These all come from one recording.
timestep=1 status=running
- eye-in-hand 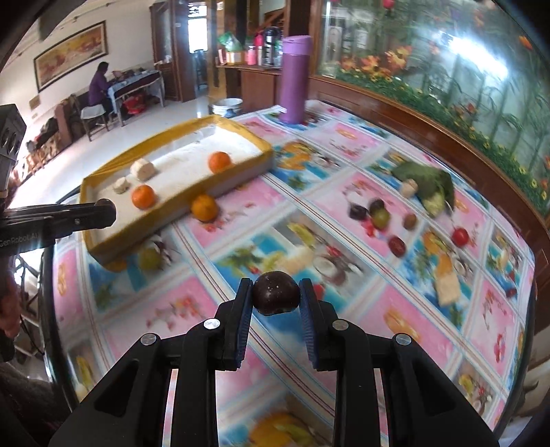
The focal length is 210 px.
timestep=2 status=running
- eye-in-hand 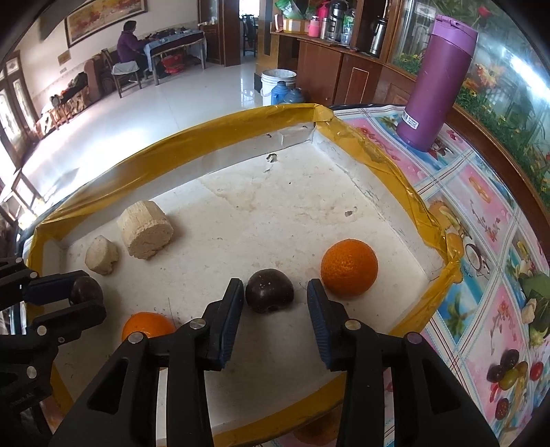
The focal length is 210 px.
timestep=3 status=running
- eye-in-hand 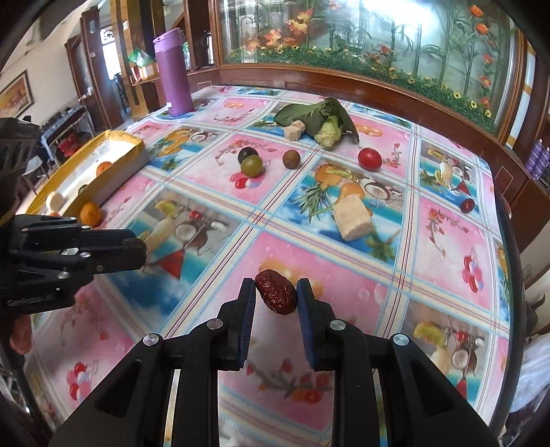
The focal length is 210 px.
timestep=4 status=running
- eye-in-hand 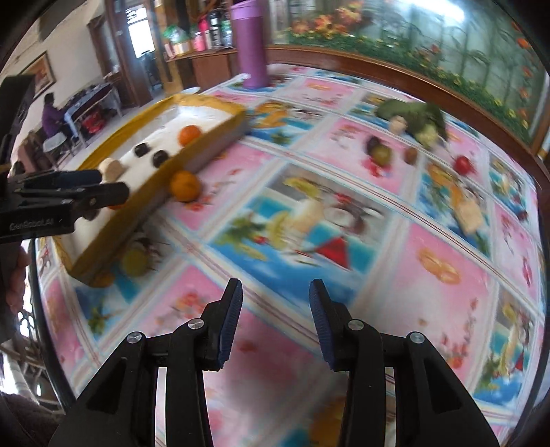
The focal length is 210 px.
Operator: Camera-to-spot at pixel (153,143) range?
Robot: About 28.8 cm
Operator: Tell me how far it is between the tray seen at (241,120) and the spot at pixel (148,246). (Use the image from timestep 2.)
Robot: About 12.0 cm
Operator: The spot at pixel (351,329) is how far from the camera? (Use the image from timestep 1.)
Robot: About 7.4 cm
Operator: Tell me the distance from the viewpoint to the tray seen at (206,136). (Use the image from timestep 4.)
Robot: About 21.1 cm
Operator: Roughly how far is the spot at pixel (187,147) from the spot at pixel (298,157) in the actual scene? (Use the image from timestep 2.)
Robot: About 10.1 cm
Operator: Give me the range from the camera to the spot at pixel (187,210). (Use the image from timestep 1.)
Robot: About 25.3 cm
